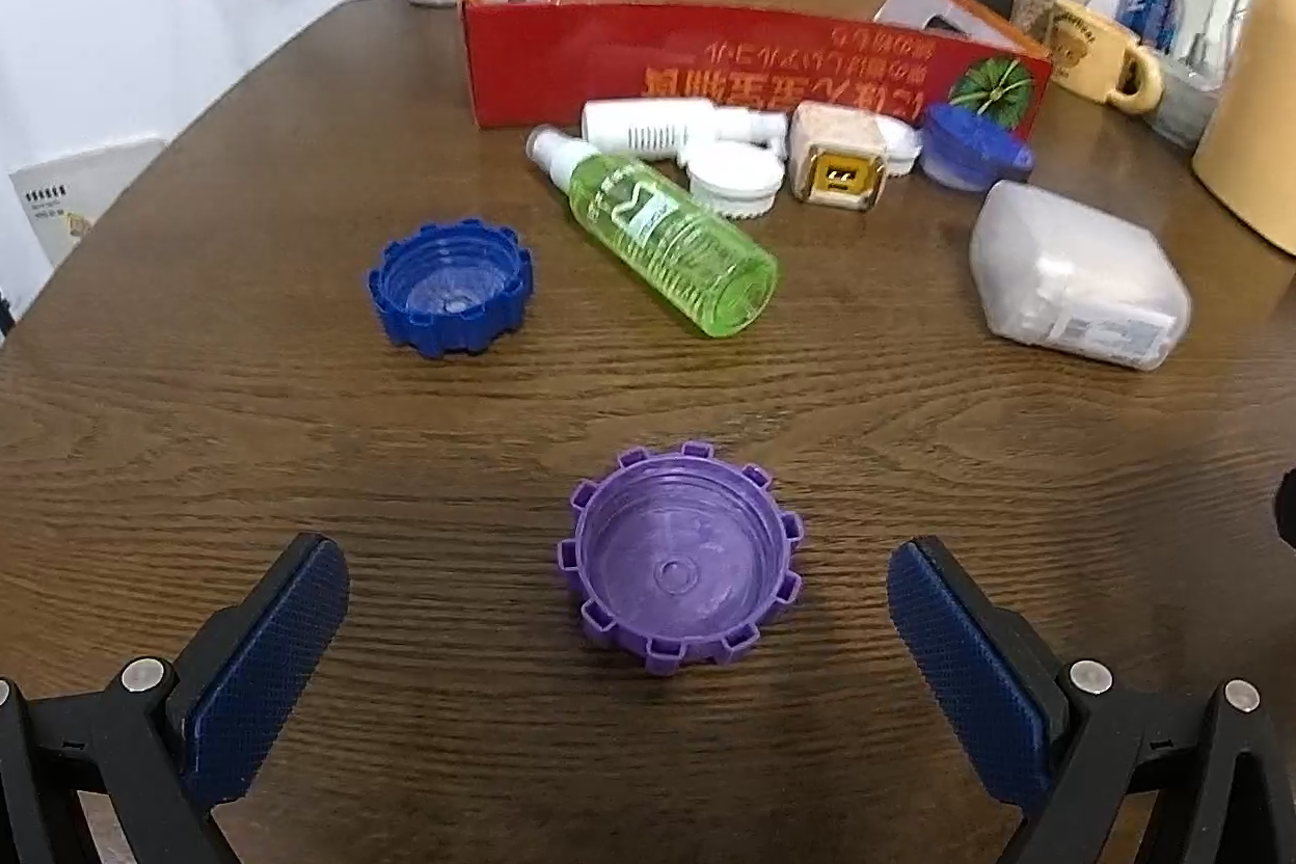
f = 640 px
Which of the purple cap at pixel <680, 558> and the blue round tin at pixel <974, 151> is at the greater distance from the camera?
The blue round tin, it's more distant.

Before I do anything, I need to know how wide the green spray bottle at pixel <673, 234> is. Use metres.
Somewhere near 0.033 m.

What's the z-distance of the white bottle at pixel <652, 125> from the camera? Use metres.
About 0.272 m.

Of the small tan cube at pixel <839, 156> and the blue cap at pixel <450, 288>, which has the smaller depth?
I'd say the blue cap.

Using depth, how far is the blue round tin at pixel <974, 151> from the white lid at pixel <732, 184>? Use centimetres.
approx 12.7 cm

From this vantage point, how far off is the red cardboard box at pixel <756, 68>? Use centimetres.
I'd say 29.1 cm.

